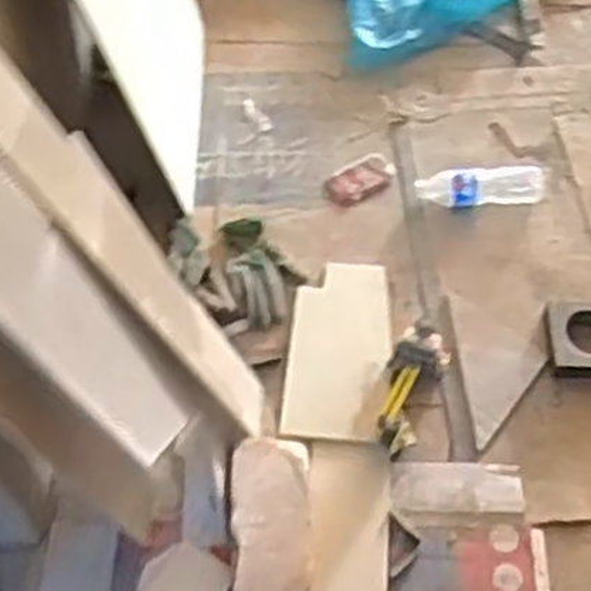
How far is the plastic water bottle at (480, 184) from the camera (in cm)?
181.2
